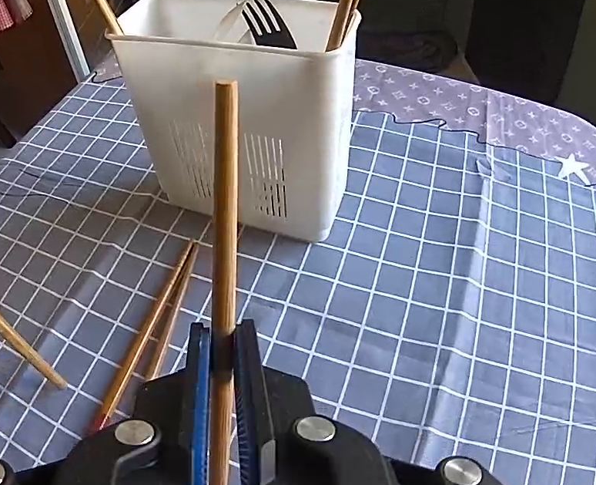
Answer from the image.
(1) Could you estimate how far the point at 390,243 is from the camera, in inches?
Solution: Approximately 13.7 inches.
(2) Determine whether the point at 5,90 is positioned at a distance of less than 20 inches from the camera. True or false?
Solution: False
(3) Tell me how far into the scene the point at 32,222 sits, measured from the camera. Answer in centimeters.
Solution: Looks like 36.6 centimeters.
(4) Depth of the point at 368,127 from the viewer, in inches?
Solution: That's 16.7 inches.
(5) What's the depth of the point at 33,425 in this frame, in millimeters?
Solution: Roughly 259 millimeters.
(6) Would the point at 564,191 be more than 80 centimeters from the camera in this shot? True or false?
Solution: False
